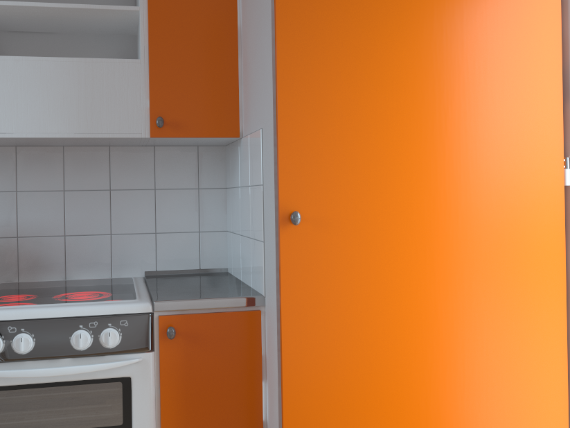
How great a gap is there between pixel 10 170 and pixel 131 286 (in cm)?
72

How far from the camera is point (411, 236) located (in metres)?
1.84

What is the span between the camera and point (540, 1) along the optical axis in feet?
6.23

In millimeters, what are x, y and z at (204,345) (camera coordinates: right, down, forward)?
(-259, 421, 1976)

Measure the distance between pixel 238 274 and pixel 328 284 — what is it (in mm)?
705

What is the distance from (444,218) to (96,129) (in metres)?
1.24

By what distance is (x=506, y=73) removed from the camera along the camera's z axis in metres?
1.89

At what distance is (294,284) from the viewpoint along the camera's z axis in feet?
5.85

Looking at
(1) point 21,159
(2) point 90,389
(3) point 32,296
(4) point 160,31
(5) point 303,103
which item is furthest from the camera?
(1) point 21,159

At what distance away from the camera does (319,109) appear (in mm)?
1784

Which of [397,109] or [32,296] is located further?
[32,296]

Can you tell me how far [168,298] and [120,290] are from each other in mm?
286

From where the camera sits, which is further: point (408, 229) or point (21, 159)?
point (21, 159)

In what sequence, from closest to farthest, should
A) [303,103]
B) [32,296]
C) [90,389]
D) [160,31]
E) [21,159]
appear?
[303,103] → [90,389] → [32,296] → [160,31] → [21,159]

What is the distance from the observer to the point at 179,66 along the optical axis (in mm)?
2240

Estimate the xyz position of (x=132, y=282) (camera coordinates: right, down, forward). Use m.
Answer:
(-0.59, 0.27, 2.36)

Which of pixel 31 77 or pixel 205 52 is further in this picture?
pixel 205 52

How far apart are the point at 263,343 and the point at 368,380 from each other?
15.1 inches

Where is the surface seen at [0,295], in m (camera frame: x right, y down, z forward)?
(-0.99, 0.28, 2.08)

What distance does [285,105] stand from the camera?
1.76m

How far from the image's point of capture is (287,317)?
70.2 inches

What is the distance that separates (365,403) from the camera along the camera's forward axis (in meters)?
1.83

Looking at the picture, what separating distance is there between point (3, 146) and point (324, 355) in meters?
1.55
